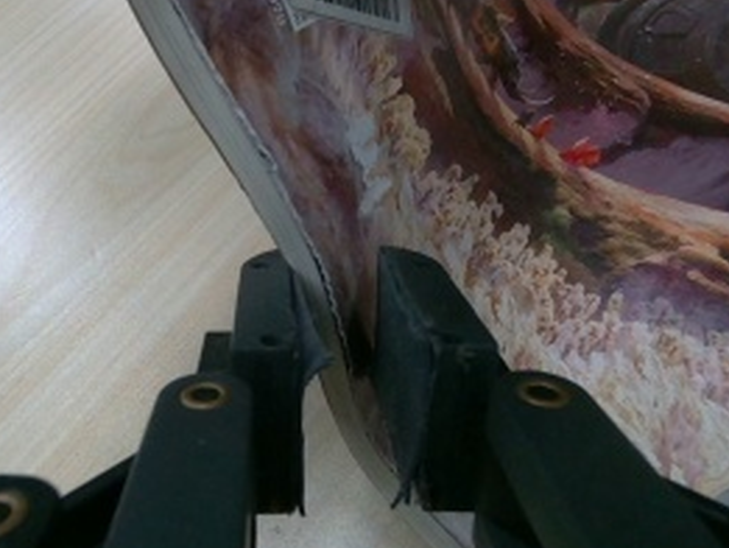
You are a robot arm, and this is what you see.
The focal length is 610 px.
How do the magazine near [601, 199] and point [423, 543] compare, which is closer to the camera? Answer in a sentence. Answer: That would be point [423, 543].
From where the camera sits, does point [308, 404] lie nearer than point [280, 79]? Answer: nope
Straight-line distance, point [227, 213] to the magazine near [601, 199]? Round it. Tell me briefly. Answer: About 10 centimetres.
